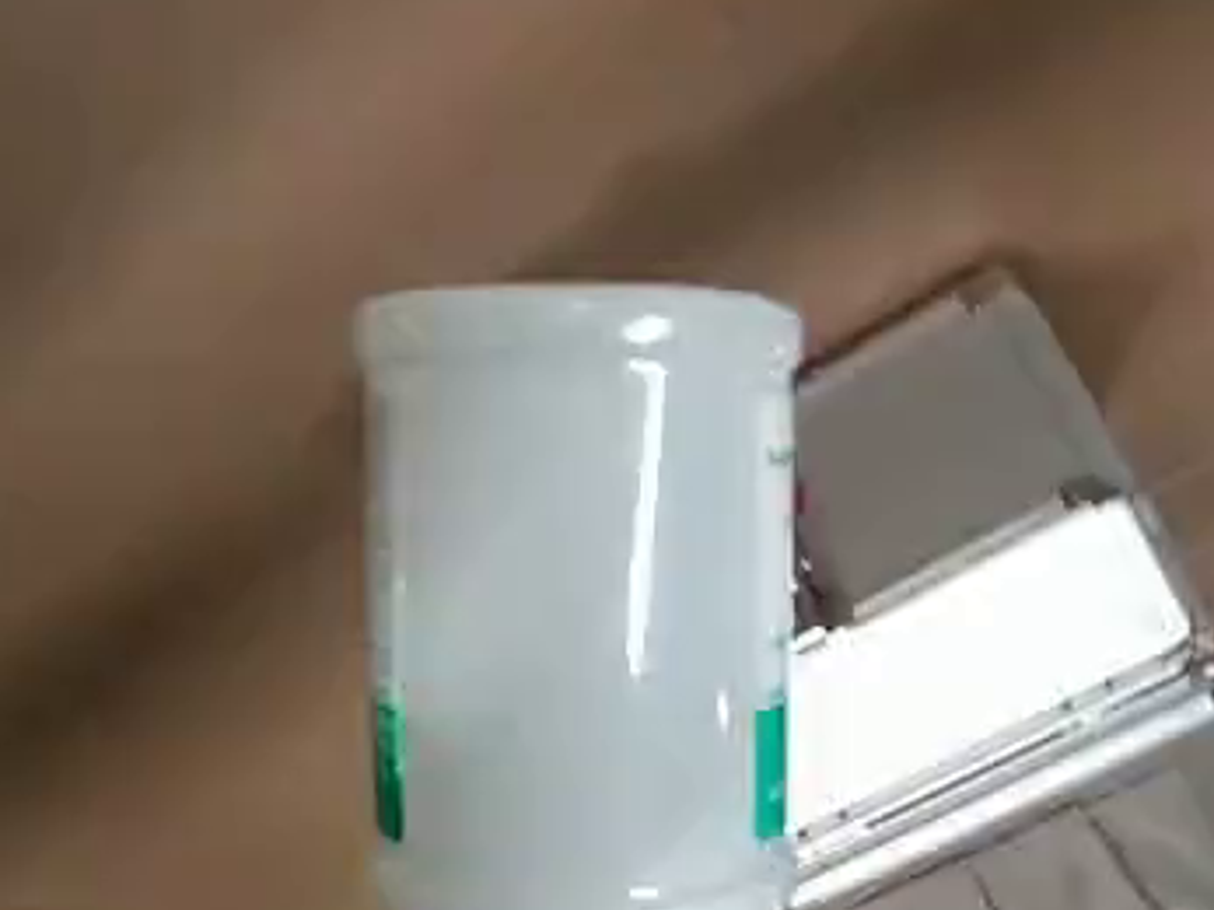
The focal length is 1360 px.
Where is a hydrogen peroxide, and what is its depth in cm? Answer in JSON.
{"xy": [579, 694], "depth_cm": 12.4}
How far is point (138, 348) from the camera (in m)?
0.448
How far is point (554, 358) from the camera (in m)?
0.121
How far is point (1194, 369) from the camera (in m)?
0.610
